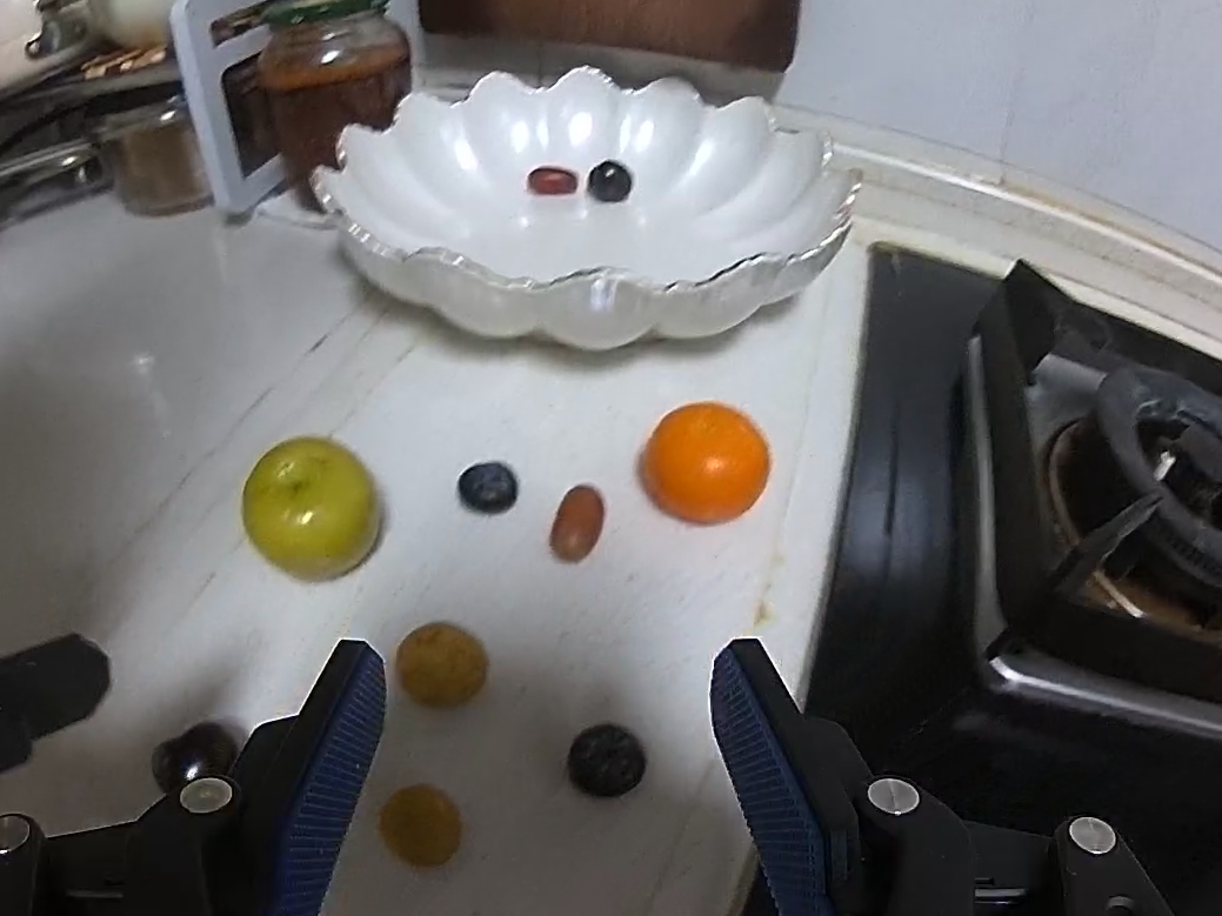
[request] How wide must the gripper open to fit around the orange near (703, 459)?
[reply] 1.8 inches.
[request] The orange near (703, 459) — depth?
[reply] 9.7 inches.
[request] Say which is more distant from the camera: the black stove near (1135, 592) or the white scalloped bowl near (736, 209).
[reply] The white scalloped bowl.
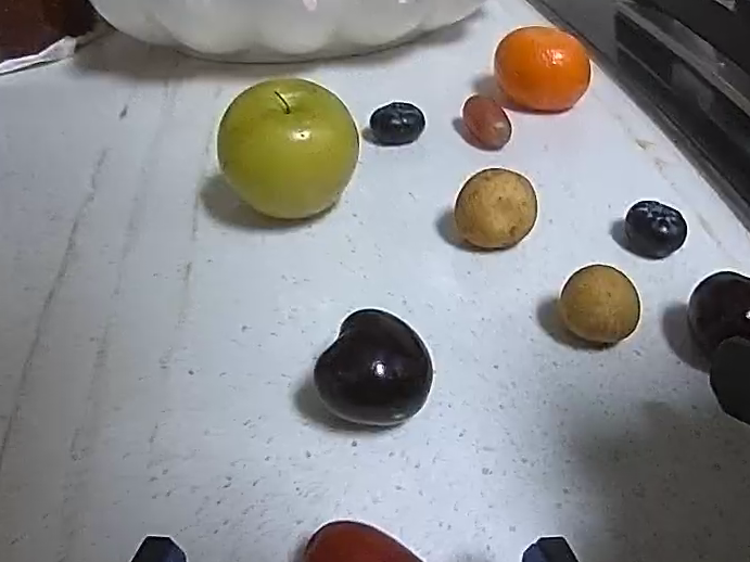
[request] How wide must the gripper open to fit around the green apple near (284, 141)?
[reply] 1.8 inches.
[request] The green apple near (284, 141) — depth?
[reply] 7.8 inches.
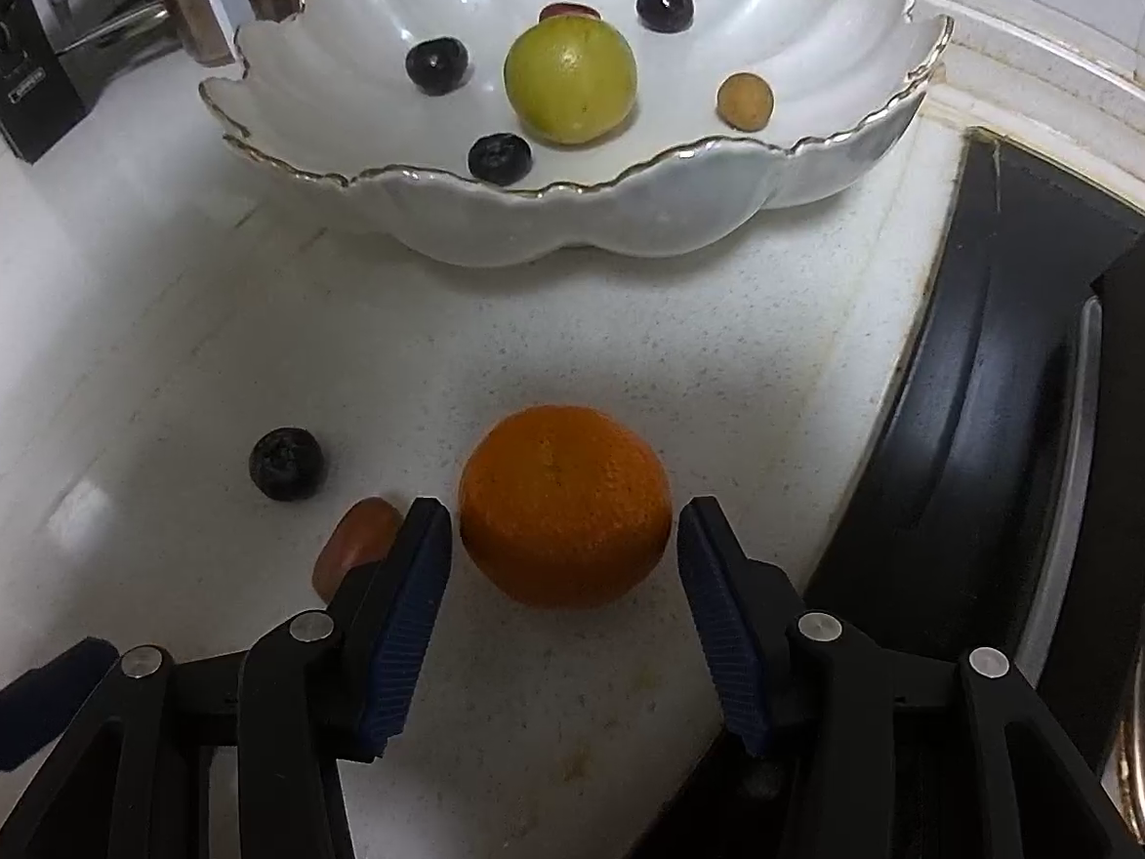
[request] The green fruit near (568, 71) — depth?
[reply] 7.5 inches.
